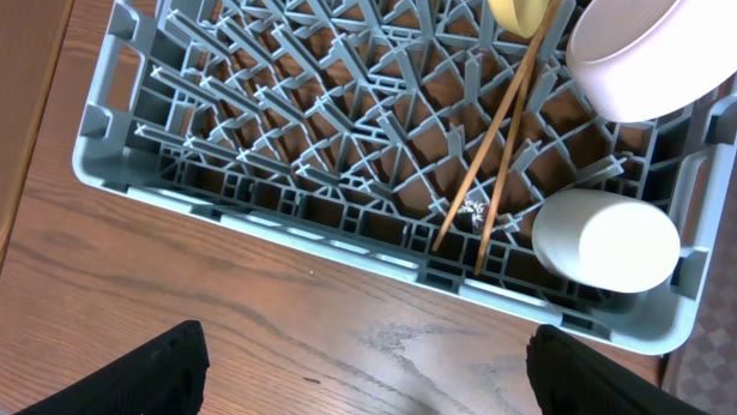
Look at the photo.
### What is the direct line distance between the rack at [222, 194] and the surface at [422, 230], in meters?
About 0.210 meters, straight-line.

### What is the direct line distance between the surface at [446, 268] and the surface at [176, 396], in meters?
About 0.285 meters, straight-line.

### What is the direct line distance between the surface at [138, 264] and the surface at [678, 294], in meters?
About 0.499 meters, straight-line.

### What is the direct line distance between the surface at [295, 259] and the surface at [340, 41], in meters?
About 0.211 meters, straight-line.

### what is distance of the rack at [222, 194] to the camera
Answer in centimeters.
I'd say 40.5 centimeters.

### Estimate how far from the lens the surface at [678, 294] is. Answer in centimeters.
That's 23.5 centimeters.

